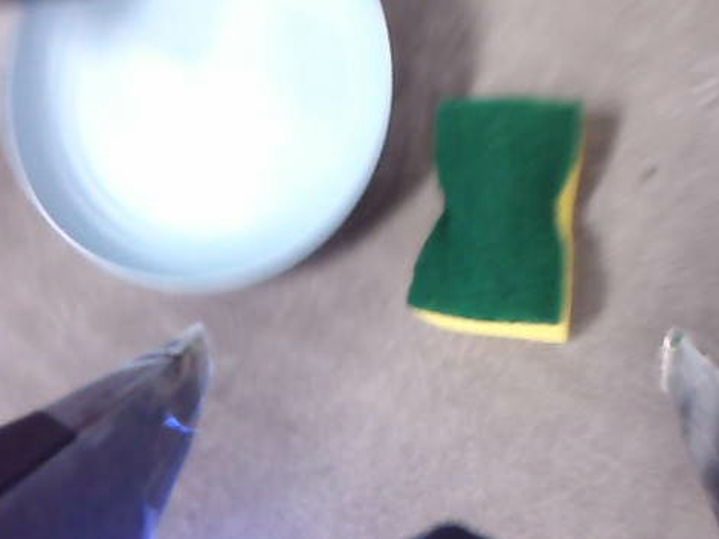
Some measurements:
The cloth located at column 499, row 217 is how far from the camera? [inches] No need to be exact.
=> 11 in
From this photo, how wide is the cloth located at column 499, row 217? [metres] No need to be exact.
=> 0.06 m
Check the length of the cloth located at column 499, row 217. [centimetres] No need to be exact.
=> 10 cm
